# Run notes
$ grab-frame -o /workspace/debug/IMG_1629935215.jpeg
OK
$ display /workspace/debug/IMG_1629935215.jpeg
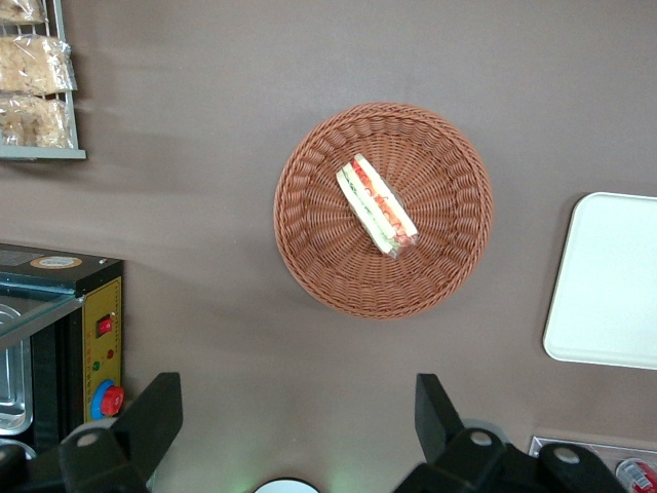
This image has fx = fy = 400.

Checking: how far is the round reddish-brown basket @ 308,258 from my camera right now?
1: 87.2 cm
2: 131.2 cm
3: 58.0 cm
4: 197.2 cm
3
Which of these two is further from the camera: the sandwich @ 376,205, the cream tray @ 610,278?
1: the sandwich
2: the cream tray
2
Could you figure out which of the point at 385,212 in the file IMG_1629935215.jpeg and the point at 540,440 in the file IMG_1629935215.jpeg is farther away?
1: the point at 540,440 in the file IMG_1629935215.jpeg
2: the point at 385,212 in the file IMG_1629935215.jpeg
1
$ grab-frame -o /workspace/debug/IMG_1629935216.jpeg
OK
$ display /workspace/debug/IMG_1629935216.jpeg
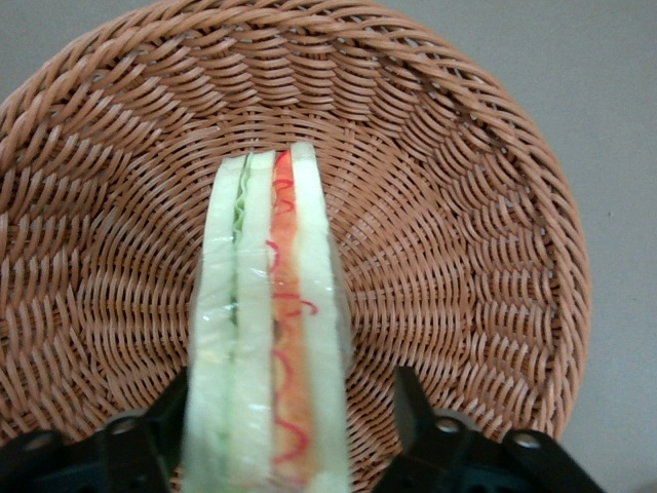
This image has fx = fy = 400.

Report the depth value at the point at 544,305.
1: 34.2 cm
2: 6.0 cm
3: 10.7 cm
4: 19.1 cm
4
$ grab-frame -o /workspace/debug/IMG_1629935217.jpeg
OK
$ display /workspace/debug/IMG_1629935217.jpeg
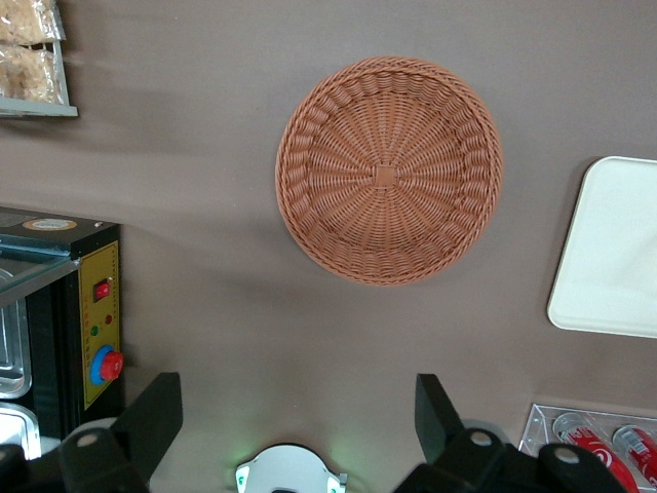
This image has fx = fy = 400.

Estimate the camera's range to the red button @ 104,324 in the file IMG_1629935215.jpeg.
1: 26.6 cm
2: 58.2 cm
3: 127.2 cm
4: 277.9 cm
2
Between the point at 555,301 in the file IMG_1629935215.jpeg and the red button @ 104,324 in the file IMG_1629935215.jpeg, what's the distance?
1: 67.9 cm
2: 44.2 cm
1
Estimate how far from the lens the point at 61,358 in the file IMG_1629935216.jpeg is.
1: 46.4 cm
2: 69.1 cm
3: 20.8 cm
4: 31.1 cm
3
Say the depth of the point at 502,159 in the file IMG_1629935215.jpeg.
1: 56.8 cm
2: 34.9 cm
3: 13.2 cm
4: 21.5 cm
1
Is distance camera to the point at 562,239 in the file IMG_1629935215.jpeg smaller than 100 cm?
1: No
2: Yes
2
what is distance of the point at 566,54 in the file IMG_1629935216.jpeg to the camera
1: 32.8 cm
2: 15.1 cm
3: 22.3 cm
3
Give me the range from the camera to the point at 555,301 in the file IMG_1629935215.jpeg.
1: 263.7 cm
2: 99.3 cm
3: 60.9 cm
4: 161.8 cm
3
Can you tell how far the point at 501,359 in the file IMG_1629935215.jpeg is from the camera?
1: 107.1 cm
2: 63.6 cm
2
